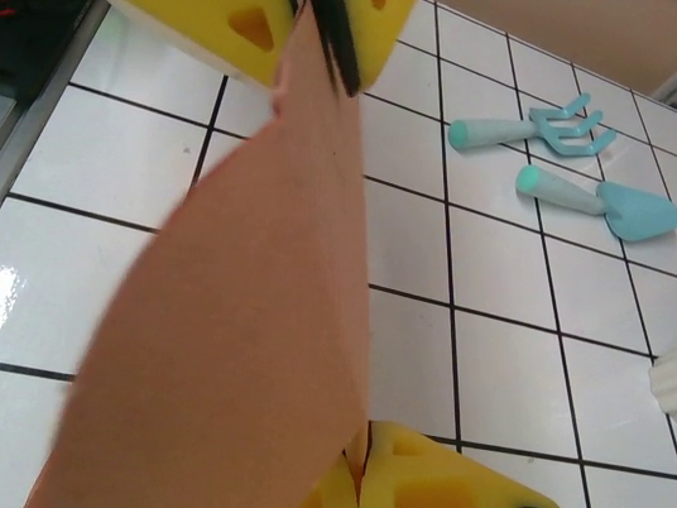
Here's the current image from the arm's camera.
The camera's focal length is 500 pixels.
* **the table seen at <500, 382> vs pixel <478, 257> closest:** The table seen at <500, 382>
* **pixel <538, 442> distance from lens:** 337 millimeters
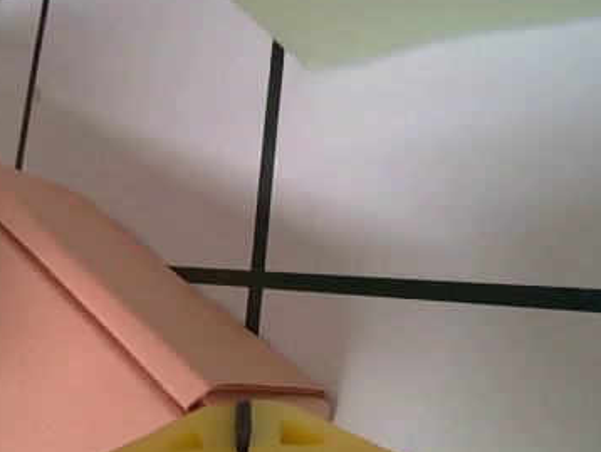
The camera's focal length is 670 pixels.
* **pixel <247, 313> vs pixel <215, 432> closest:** Pixel <215, 432>
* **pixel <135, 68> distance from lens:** 189 millimeters
